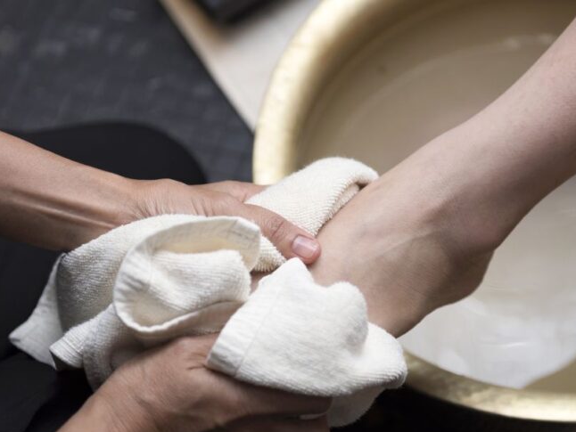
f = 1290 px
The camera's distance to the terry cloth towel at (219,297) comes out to 108.2 cm.
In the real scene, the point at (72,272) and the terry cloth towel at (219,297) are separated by 14.7 cm, point to point.
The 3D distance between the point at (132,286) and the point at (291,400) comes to 16.2 cm.
